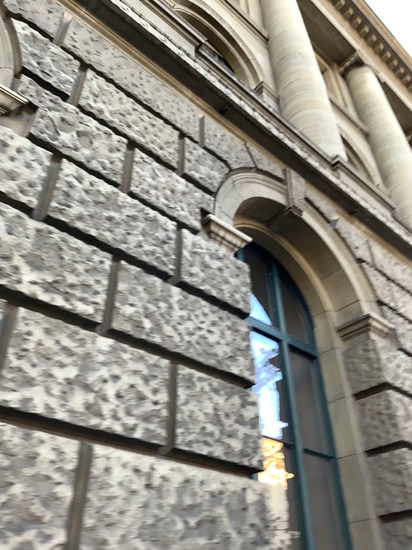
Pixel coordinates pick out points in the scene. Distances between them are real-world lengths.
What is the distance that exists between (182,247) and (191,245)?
0.32ft

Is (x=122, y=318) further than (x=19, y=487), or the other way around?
(x=122, y=318)

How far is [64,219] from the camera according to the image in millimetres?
2465

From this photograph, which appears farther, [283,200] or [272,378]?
[283,200]

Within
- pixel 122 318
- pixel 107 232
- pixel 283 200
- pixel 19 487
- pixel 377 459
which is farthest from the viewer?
pixel 283 200

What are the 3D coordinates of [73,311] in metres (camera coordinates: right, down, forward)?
(-0.64, 0.20, 2.22)

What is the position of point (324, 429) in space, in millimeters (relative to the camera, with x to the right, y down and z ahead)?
(1160, 1561, 4488)

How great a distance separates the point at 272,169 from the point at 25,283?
3206 mm

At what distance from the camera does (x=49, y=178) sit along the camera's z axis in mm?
2549

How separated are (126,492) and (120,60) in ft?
10.4

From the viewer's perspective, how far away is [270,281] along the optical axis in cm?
479

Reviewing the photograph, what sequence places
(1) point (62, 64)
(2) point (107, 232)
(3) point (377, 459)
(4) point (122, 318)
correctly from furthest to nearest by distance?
(3) point (377, 459)
(1) point (62, 64)
(2) point (107, 232)
(4) point (122, 318)

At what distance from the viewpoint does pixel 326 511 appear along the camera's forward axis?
4.09m

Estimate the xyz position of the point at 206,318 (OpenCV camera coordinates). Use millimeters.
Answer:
(5, 305, 2895)

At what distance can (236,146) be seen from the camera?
4.41m

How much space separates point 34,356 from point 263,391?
2605 mm

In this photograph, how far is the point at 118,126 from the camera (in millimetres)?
3225

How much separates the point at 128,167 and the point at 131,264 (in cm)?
77

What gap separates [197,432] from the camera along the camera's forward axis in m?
2.39

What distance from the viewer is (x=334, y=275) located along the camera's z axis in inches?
192

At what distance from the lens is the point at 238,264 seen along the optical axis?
345cm

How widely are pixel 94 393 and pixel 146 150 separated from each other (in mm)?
1883
